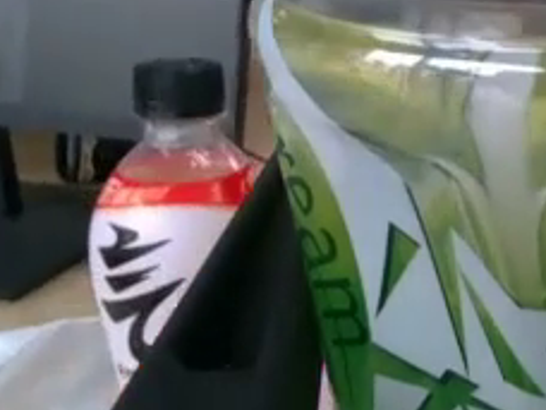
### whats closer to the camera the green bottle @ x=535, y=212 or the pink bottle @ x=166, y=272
The green bottle

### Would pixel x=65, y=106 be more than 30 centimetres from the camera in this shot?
Yes

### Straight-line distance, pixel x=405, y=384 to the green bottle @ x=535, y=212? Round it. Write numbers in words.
Three centimetres

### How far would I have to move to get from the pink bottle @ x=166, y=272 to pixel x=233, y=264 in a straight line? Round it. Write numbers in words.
Eighteen centimetres

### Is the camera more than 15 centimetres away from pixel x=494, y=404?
No

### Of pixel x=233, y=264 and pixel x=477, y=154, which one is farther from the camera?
Pixel x=233, y=264

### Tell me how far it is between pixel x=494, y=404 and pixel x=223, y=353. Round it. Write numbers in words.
Three centimetres

